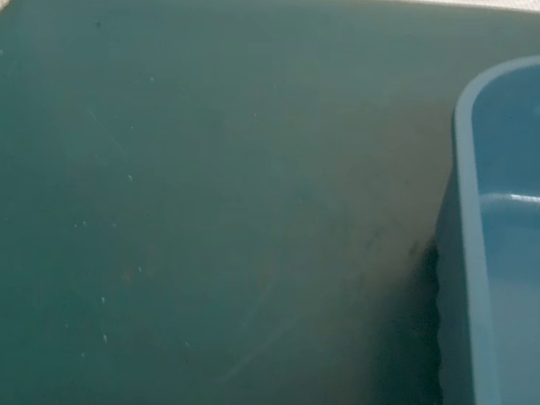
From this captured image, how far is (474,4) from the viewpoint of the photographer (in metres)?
0.403

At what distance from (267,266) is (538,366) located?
108 millimetres

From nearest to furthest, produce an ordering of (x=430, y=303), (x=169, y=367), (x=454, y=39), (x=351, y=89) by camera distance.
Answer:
(x=169, y=367)
(x=430, y=303)
(x=351, y=89)
(x=454, y=39)

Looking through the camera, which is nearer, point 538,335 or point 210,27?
point 538,335

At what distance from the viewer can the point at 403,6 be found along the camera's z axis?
39.8 cm

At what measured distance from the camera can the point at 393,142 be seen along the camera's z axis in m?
0.288

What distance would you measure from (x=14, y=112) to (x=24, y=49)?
0.074 meters

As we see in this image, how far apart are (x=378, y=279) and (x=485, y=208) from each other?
0.199 feet

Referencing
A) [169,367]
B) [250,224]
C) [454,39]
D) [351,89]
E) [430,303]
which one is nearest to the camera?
[169,367]

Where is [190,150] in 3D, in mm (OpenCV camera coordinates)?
(-47, -26, 277)

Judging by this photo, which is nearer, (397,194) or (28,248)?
(28,248)

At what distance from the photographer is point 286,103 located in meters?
0.310

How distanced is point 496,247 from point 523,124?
0.049 m

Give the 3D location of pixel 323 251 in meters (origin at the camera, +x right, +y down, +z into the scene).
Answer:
(0.023, 0.022, 0.231)

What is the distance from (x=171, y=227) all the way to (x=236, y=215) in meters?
0.033

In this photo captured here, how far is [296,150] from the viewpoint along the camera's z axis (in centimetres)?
28.1

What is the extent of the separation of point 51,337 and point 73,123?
14.1cm

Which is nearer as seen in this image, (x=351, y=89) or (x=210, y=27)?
(x=351, y=89)

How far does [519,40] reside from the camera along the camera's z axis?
37.0 cm

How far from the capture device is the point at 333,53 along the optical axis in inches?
13.82

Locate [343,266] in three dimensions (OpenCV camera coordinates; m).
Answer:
(0.031, 0.028, 0.227)

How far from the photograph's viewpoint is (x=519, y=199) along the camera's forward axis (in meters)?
0.247

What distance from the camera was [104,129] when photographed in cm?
28.5
